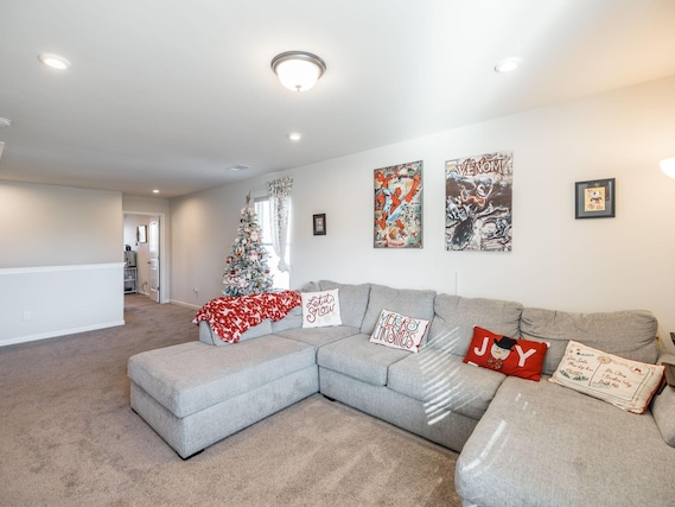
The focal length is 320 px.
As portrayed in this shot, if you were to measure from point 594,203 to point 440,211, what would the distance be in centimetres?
122

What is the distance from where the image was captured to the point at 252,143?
353 cm

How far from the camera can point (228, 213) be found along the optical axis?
5888 mm

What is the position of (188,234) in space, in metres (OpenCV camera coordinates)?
(-3.21, -0.41, 6.99)

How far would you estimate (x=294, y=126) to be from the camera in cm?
304

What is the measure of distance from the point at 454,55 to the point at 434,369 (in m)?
2.08

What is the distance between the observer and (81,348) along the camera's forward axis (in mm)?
4395

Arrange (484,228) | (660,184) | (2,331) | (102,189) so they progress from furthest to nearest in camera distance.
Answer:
(102,189) → (2,331) → (484,228) → (660,184)

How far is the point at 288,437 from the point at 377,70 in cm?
257

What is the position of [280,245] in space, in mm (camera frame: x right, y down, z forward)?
(-845, -124, 4820)

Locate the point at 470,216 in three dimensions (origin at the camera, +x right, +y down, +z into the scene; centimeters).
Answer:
(125, -35, 299)

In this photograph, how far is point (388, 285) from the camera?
143 inches

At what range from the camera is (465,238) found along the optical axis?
3.02 meters

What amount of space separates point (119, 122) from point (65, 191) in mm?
4086

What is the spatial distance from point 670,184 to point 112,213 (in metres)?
7.84

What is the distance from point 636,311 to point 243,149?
12.6 ft

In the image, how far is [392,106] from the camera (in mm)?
2594

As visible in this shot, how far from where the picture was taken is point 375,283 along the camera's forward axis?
3759mm

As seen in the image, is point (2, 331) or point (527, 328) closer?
point (527, 328)

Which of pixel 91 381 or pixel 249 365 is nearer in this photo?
pixel 249 365

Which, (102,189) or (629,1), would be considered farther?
(102,189)

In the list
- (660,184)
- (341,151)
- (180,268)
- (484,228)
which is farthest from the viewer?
(180,268)

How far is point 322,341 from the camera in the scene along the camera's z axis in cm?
304
